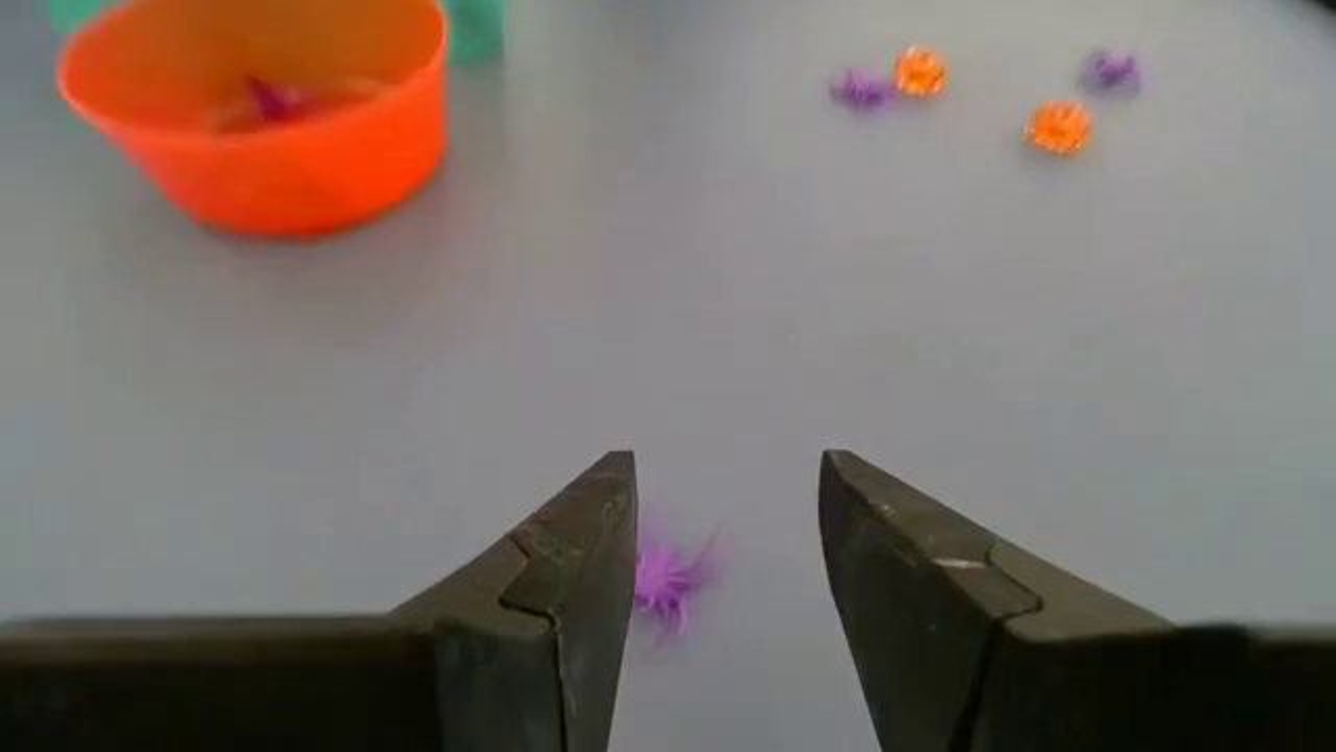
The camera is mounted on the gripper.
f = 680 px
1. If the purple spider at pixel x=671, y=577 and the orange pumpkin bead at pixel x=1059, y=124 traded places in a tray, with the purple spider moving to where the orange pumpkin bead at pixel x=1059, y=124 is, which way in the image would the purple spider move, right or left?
right
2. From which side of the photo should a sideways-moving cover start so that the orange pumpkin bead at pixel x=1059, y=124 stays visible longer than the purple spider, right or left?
left
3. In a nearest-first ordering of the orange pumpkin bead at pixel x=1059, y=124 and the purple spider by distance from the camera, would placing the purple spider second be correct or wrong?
wrong
